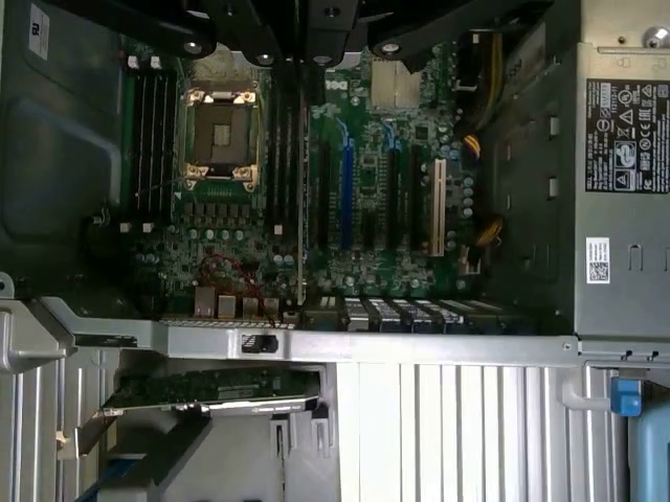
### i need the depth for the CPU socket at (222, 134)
14.8 inches

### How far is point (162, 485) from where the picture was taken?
10.4 inches

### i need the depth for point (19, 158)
10.0 inches

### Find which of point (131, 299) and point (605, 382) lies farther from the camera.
point (131, 299)

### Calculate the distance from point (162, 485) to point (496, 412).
11.6 inches

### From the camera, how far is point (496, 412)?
15.3 inches

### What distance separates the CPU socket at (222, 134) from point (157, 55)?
3.8 inches

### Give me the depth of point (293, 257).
14.8 inches

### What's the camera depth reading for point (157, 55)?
14.9 inches

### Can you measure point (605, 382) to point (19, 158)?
15.4 inches

